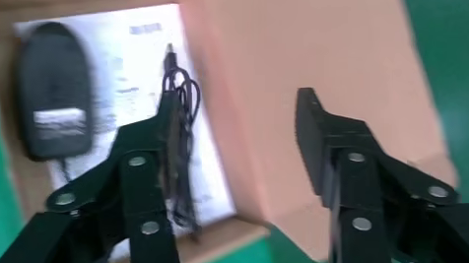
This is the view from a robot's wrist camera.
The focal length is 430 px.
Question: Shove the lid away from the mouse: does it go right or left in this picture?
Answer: right

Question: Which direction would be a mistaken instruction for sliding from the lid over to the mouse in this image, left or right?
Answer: right

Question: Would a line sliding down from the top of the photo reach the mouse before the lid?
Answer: no

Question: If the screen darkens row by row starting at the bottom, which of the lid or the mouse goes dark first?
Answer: the mouse

